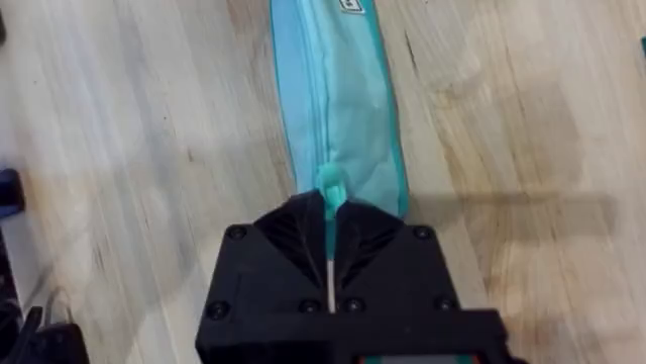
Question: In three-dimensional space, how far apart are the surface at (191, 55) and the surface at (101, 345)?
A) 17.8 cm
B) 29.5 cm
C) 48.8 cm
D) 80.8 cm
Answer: B) 29.5 cm

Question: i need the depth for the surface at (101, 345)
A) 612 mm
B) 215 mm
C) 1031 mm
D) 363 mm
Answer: D) 363 mm

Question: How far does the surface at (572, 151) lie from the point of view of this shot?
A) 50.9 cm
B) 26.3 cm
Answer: B) 26.3 cm

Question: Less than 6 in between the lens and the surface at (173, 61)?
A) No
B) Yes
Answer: A) No

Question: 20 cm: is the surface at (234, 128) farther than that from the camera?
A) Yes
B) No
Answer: A) Yes

